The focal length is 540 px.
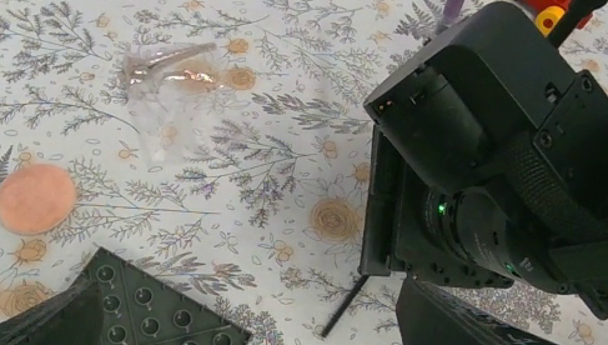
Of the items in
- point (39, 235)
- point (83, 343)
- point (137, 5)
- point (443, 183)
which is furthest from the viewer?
point (137, 5)

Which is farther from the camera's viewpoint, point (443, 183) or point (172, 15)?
point (172, 15)

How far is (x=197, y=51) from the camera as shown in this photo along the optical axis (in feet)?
1.661

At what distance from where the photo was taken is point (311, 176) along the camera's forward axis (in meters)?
0.456

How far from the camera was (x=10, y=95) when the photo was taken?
0.443 metres

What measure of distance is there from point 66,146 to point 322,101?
8.93 inches

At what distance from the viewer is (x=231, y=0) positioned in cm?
55.1

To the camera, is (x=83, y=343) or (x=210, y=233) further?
(x=210, y=233)

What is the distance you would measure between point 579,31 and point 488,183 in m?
0.483

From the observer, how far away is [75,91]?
458mm

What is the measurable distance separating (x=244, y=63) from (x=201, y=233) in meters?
0.180

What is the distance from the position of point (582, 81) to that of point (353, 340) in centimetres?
24.0

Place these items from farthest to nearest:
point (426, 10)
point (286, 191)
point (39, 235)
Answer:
1. point (426, 10)
2. point (286, 191)
3. point (39, 235)

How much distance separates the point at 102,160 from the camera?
1.401 ft

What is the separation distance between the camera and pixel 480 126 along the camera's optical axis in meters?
0.218

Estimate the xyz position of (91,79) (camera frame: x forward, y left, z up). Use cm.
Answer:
(46.8, 18.8, 8.2)

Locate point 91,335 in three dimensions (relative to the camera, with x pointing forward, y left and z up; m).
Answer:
(0.134, 0.056, -0.043)

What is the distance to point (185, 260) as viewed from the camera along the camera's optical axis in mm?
394

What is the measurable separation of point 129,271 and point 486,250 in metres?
0.246

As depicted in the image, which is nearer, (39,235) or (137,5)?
(39,235)

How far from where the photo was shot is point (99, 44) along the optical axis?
0.490 m

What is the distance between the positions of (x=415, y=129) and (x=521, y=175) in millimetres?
44

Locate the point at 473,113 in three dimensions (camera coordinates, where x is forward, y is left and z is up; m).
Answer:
(0.216, -0.065, 0.022)
